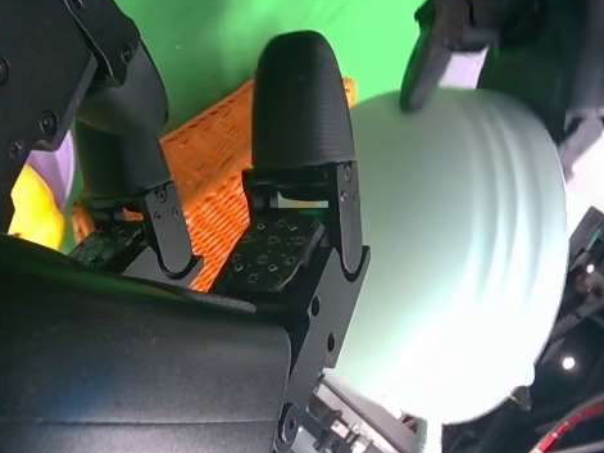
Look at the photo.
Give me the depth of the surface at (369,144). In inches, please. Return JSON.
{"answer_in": 9.7}

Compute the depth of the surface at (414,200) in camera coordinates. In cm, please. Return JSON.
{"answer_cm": 22.2}

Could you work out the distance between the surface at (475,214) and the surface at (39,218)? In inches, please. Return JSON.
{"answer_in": 9.8}

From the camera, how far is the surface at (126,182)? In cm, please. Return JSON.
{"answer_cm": 12.0}

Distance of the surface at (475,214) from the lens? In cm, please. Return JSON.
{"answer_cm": 20.9}

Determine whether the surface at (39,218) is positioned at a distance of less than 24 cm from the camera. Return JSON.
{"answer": false}

